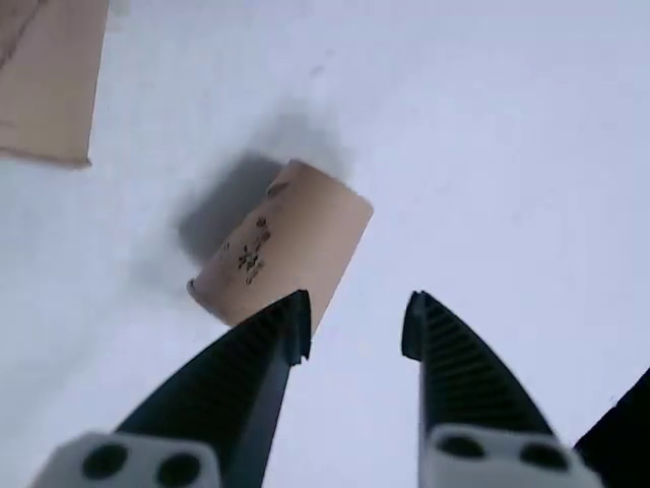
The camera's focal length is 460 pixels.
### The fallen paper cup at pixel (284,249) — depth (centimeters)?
21.3 centimeters.

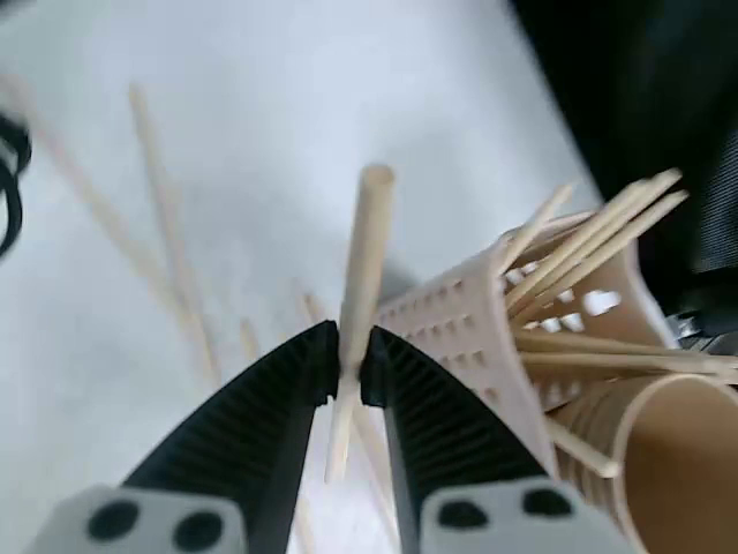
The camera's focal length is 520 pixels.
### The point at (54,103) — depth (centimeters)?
31.2 centimeters.

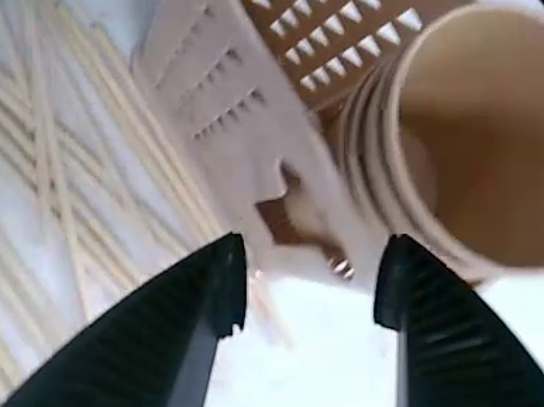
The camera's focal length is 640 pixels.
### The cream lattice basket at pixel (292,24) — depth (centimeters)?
29.8 centimeters.

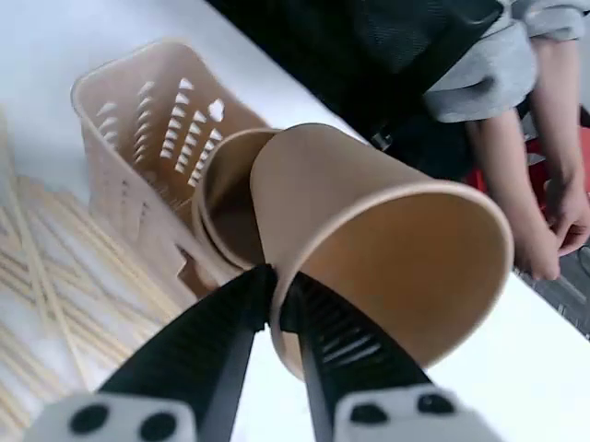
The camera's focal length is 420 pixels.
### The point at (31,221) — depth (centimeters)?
32.0 centimeters.

